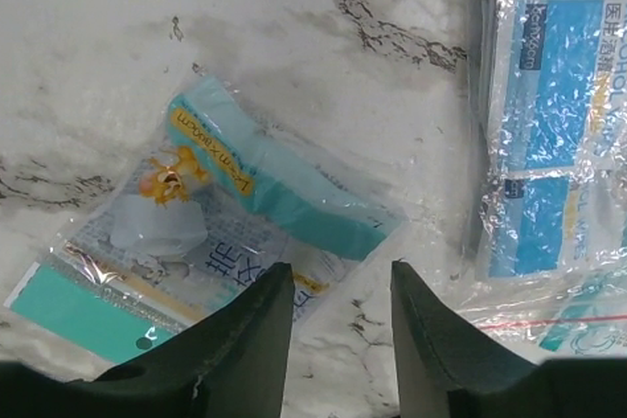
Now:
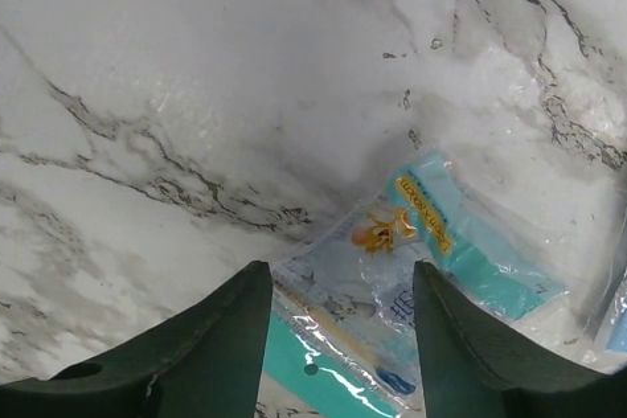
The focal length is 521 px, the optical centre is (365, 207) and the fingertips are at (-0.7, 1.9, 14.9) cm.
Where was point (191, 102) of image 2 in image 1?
out of view
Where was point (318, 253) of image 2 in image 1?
[111, 213]
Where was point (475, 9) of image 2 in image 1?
out of view
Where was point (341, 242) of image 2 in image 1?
[131, 197]
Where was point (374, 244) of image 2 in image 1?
[163, 193]
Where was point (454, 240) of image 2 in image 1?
[251, 176]
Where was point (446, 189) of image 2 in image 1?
[232, 118]
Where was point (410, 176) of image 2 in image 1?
[185, 108]
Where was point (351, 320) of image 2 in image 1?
[167, 284]
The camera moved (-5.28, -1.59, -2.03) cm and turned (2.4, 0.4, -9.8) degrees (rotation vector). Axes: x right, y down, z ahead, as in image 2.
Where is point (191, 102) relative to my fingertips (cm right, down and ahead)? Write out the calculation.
Same point in image 1: out of view, so can't triangulate
Depth ≈ 14.9 cm
Right of the camera = (x - centre x) * depth / focal length = (191 - 365) * 14.9 / 521 = -5.0 cm
Down from the camera = (y - centre y) * depth / focal length = (102 - 207) * 14.9 / 521 = -3.0 cm
Offset = (right, down, depth) - fingertips = (-5.0, -3.0, 14.9) - (-0.7, 1.9, 14.9) = (-4.3, -4.9, 0.0) cm
Between the fingers? no
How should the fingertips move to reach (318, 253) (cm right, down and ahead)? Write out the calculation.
Same point in image 1: (111, 213)
Lens distortion: small
Without the rotation = (111, 213) rotated by (-2.4, -0.4, 9.8) degrees = (107, 191)
Disparity in x = 107 - 318 = -211 px
Pixels from centre = 107 - 365 = -258 px
Depth = (focal length * move right - pixels from centre * move ahead) / disparity = (521 * (-5.28) - (-258) * (-2.03)) / (-211) = (-2750.88 - 523.74) / (-211) = -3274.62 / (-211) = 15.5 cm
Right of the camera = (x - centre x) * depth / focal length = (318 - 365) * 15.5 / 521 = -1.4 cm
Down from the camera = (y - centre y) * depth / focal length = (253 - 207) * 15.5 / 521 = 1.4 cm
Offset = (right, down, depth) - fingertips = (-1.4, 1.4, 15.5) - (-0.7, 1.9, 14.9) = (-0.7, -0.5, 0.6) cm
Between the fingers? maybe
